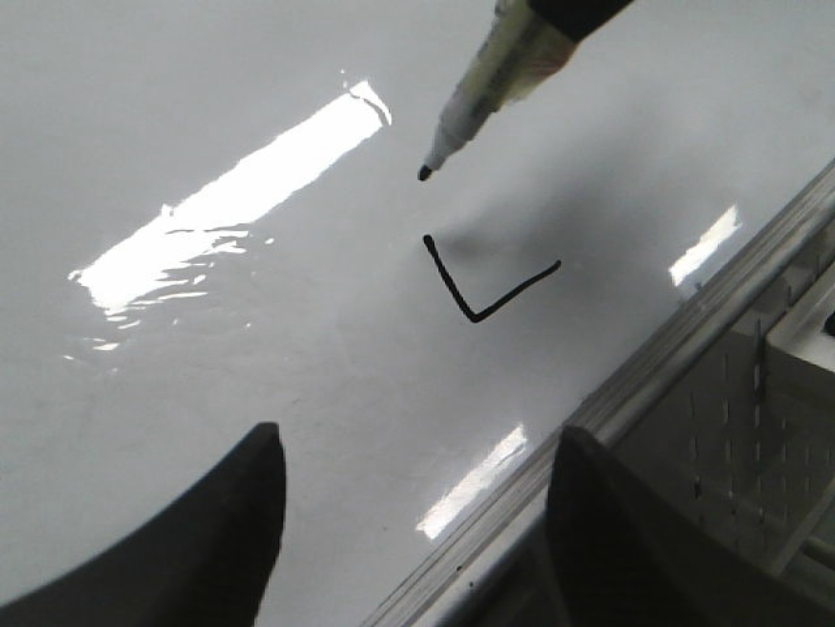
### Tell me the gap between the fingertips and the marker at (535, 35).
14 centimeters

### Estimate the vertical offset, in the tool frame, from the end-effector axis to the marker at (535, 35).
up: 7 centimeters

